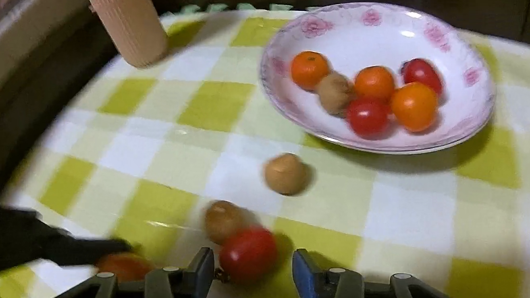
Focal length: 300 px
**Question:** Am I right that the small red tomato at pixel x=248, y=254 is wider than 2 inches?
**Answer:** no

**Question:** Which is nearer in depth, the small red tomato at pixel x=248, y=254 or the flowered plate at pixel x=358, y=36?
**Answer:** small red tomato

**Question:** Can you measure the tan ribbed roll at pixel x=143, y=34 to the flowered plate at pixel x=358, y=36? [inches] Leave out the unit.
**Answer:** 8.6

